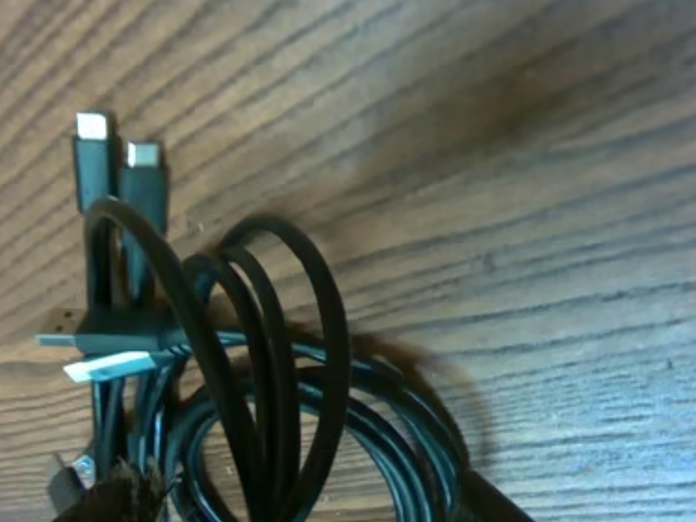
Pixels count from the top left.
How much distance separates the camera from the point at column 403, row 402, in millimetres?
Looking through the camera, the point at column 403, row 402 is about 160 millimeters away.
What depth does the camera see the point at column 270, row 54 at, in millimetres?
From the viewpoint of this photo, the point at column 270, row 54 is 146 millimeters away.
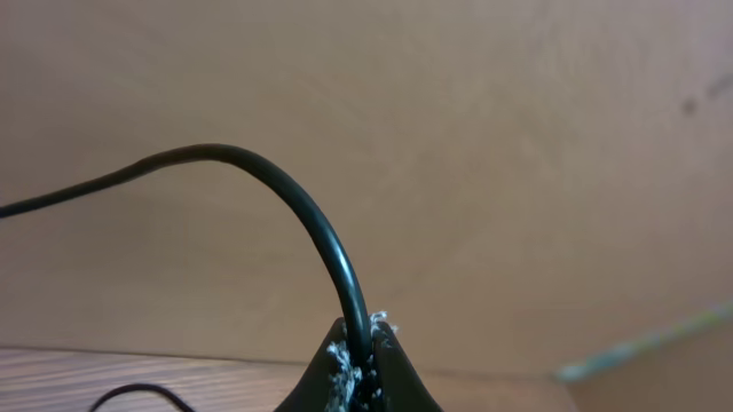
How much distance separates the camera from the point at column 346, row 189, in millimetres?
Looking through the camera, the point at column 346, row 189 is about 299 millimeters away.
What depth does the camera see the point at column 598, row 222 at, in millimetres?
From the viewpoint of this photo, the point at column 598, row 222 is 419 millimeters away.
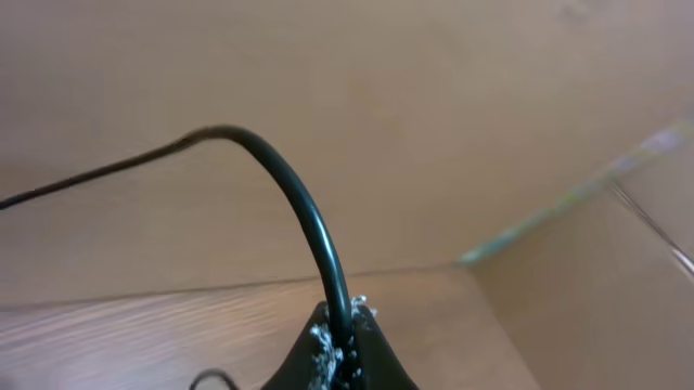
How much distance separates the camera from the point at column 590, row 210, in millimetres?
Looking through the camera, the point at column 590, row 210 is about 889 millimeters away.
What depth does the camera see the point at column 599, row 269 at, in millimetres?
From the viewpoint of this photo, the point at column 599, row 269 is 862 millimeters away.
